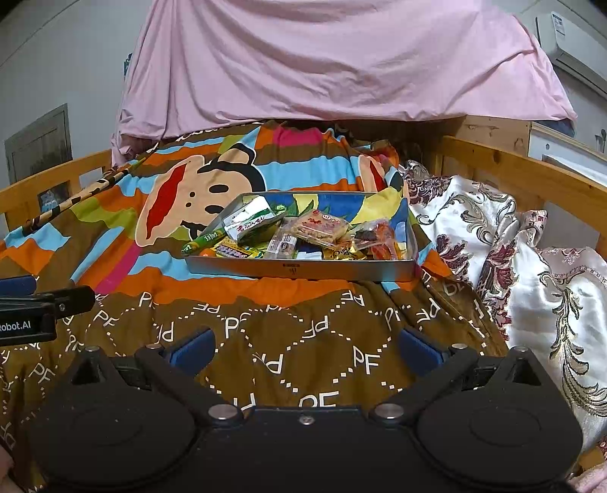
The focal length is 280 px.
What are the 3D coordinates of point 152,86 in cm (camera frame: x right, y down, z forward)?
(-58.0, -65.5, 79.9)

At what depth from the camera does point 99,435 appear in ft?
0.122

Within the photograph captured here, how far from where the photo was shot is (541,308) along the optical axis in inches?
7.58

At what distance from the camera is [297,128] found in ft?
2.465

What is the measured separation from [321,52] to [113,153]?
2.557ft

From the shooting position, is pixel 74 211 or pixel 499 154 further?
pixel 74 211

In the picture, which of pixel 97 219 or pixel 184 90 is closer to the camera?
pixel 97 219

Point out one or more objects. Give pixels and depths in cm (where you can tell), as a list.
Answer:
- clear cracker pack (323,226)
- floral satin quilt (512,247): 24.4 cm
- shallow silver tin (304,269): 38.5 cm
- white-and-green packet (250,224)
- green stick snack (201,241): 44.2 cm

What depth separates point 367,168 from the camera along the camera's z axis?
25.17 inches

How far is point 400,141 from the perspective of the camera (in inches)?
35.10

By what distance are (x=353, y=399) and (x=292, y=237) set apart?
0.911 ft

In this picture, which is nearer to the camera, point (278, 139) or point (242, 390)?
point (242, 390)

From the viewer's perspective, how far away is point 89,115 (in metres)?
1.011

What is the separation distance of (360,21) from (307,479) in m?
0.911

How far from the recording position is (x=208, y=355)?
11.6 cm

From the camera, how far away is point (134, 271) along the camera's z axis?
16.26 inches

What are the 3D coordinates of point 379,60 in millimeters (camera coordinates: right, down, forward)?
(192, -532, 594)

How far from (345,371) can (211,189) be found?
54.4 cm
